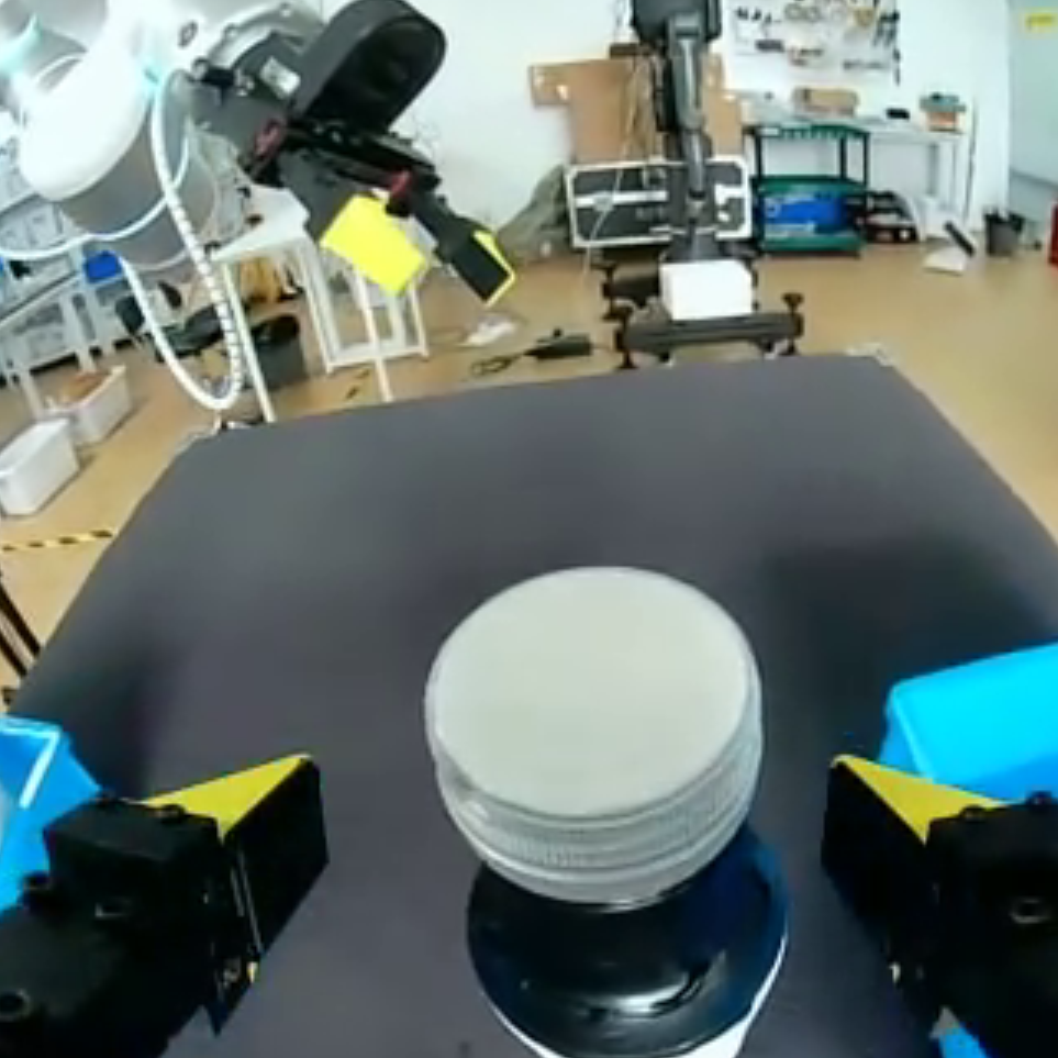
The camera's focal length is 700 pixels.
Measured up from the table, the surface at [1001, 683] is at 2.6 in.
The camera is 10.0 in above the table.
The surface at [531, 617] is 7.7 in above the table.
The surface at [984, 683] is 2.7 in above the table.
